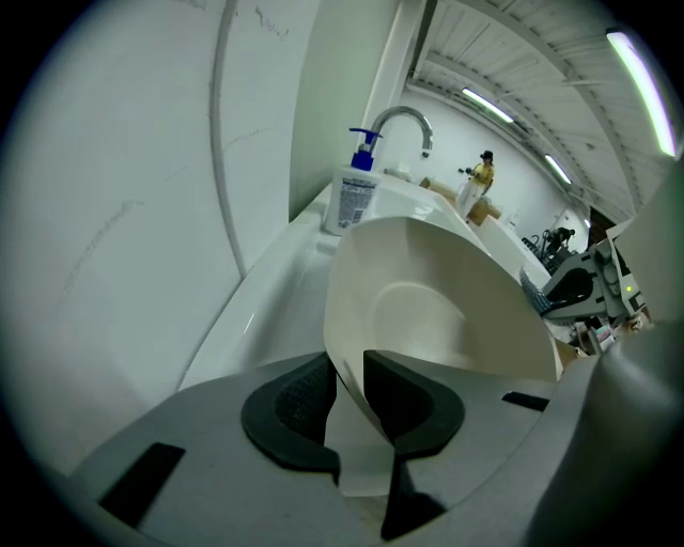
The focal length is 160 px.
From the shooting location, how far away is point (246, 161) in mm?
91

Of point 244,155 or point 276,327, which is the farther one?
point 276,327

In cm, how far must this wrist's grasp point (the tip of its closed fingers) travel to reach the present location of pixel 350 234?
10.2

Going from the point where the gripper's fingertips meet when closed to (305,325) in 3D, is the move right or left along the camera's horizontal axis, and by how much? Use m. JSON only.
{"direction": "left", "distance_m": 0.051}

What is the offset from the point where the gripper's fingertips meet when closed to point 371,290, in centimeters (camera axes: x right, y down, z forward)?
(2.3, -3.4, 7.5)

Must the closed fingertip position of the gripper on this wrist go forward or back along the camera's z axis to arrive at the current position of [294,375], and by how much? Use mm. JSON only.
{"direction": "back", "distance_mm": 46}

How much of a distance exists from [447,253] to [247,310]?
26.4 cm

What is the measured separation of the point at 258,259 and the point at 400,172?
141.31 inches

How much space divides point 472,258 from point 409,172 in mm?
3757

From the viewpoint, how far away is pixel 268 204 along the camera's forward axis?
0.140m

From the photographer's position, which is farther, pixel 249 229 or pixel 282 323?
pixel 282 323

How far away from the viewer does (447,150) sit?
2591 millimetres

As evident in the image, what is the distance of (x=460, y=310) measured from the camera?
21.3cm

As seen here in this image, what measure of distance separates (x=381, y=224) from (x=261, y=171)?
136 mm

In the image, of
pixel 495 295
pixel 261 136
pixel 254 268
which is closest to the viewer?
pixel 261 136

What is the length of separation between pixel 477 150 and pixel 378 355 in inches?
178.40

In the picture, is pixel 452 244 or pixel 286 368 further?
pixel 452 244

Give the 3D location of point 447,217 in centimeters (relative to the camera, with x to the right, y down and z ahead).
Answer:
(41.4, -22.6, 57.4)

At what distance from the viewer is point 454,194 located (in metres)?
2.048

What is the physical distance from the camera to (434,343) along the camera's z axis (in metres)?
0.178

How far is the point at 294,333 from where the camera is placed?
0.158 meters

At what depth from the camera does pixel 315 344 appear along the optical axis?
0.513ft

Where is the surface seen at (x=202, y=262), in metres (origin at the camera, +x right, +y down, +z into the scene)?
(-0.093, -0.007, 0.086)

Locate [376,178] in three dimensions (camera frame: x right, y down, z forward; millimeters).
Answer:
(47, -140, 218)

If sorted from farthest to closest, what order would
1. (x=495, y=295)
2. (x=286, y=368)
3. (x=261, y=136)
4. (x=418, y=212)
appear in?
(x=418, y=212) > (x=495, y=295) > (x=261, y=136) > (x=286, y=368)

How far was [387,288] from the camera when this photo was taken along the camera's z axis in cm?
20.3

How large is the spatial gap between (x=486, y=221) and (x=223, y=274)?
364.1 cm
